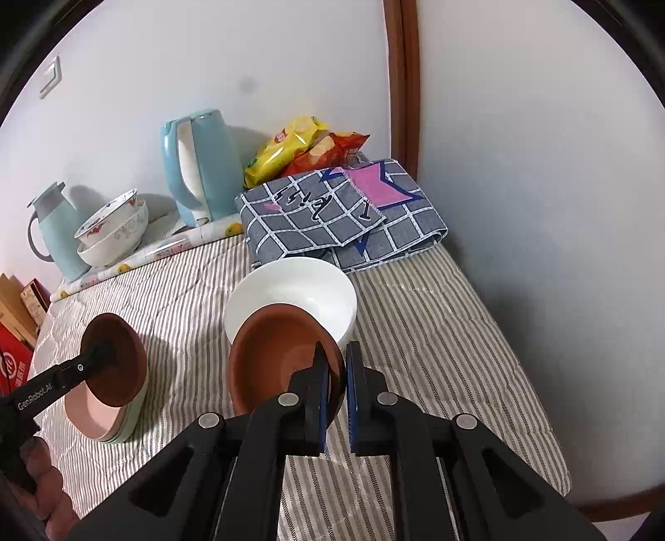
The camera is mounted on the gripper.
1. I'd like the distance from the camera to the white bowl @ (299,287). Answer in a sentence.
Its depth is about 26.6 centimeters.
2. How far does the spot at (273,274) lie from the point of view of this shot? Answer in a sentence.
The depth is 26.0 centimeters.
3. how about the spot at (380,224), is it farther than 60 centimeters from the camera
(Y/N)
N
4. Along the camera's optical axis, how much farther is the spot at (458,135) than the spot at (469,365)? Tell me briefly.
Approximately 14.4 centimeters.
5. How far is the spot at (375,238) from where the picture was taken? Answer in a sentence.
It's roughly 33.7 centimeters from the lens.
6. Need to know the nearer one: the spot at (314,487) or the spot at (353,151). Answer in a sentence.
The spot at (314,487) is nearer.
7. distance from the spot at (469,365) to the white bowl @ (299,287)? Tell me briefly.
About 19.4 centimeters.
